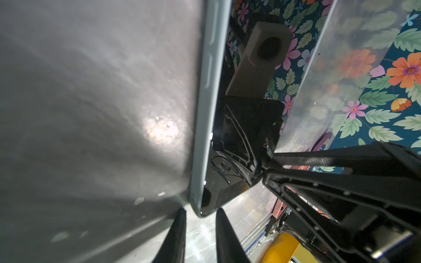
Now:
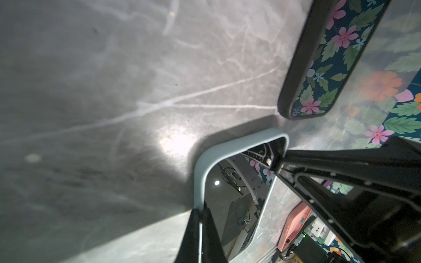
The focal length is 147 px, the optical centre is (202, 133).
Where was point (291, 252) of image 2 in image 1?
[283, 223]
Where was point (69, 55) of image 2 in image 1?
out of view
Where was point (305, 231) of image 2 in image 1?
hidden
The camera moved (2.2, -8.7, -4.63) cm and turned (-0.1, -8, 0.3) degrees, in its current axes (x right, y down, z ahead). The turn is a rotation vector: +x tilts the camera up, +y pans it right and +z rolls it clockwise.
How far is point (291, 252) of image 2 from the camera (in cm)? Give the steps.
In image 1: (283, 223)
Lens distortion: small, but non-square pixels can throw off triangulation
Depth by eye: about 40.2 cm
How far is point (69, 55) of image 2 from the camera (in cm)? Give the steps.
In image 1: out of view, so can't triangulate
Depth by eye: about 4.0 cm
